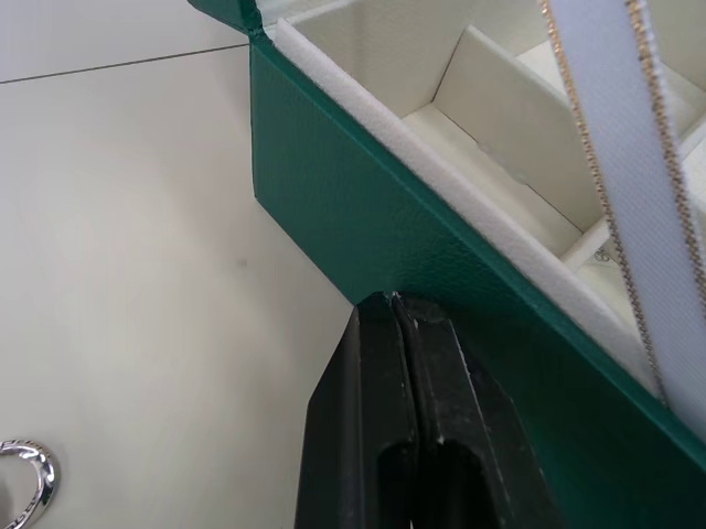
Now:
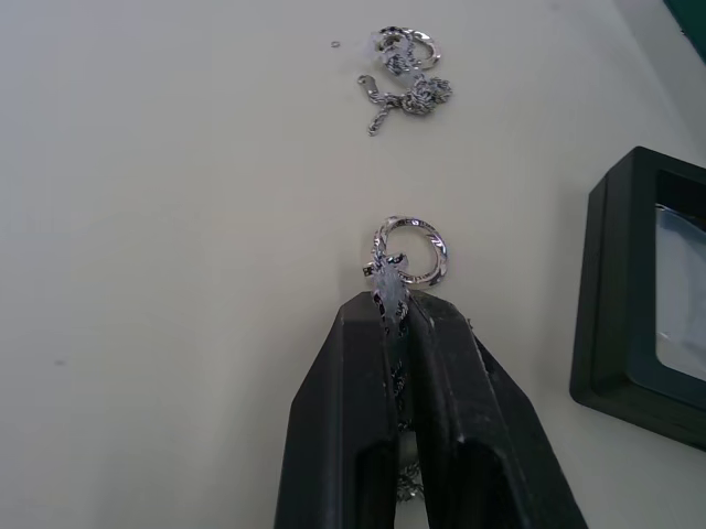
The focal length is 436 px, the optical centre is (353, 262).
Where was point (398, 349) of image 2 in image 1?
moved
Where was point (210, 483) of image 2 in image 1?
out of view
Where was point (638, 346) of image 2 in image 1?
moved
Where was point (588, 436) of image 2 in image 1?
out of view
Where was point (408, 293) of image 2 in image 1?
on the gripper
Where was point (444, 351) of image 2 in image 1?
on the gripper
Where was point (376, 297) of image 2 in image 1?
on the gripper
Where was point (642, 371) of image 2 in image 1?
moved
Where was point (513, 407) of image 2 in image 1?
on the gripper
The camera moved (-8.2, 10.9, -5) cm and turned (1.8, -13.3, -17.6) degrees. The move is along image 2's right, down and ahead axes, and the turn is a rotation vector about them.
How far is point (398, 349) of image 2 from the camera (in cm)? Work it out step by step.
Same point in image 1: it moved, so can't triangulate
Depth: about 8.9 cm
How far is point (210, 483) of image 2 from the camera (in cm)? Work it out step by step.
Same point in image 1: out of view, so can't triangulate
Depth: about 8.3 cm
